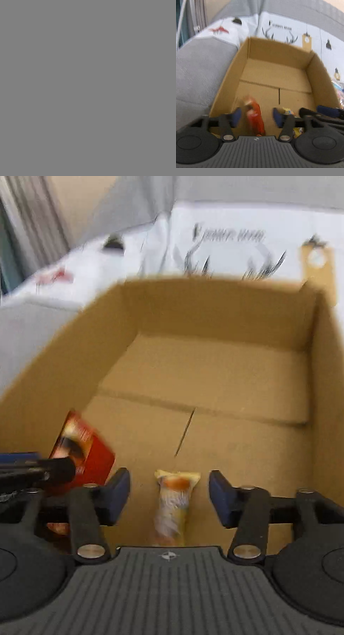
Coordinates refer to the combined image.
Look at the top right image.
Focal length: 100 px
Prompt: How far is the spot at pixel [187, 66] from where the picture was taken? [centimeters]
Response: 16.0 cm

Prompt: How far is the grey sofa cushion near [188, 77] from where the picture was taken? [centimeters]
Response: 15.0 cm

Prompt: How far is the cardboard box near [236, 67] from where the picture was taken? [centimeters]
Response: 24.7 cm

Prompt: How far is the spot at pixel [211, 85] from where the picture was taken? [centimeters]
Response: 17.1 cm

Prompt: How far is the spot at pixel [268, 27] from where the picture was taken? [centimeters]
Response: 41.0 cm

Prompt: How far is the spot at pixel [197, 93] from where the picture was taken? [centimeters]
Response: 14.5 cm

